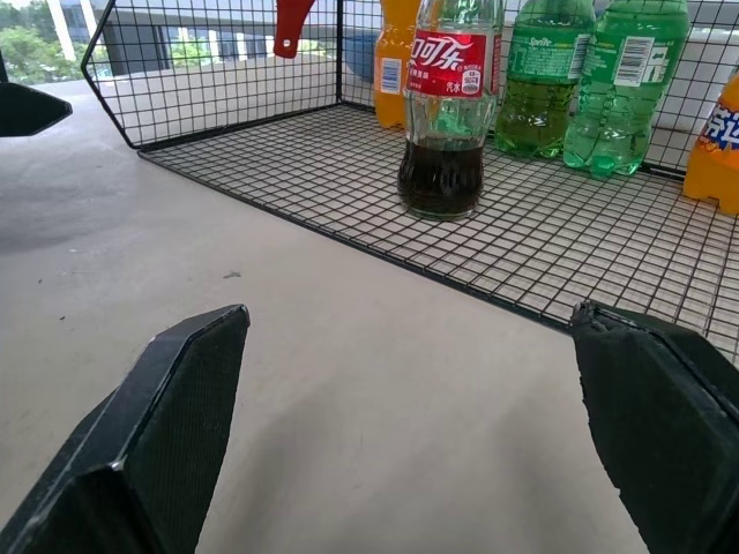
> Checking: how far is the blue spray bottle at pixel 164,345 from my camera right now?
not found
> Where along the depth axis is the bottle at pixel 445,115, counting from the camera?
27.0cm
